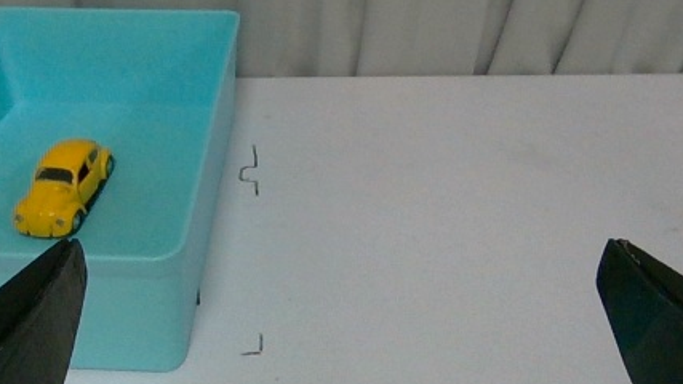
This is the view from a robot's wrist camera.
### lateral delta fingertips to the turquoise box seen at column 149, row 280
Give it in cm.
7.2 centimetres left.

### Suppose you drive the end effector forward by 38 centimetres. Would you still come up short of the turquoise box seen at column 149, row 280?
No.

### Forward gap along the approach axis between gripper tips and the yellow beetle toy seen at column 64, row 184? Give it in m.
0.282 metres.

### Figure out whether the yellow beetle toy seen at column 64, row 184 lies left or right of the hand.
Left.

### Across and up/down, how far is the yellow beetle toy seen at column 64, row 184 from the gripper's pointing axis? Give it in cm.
15.4 centimetres left, then 19.8 centimetres down.

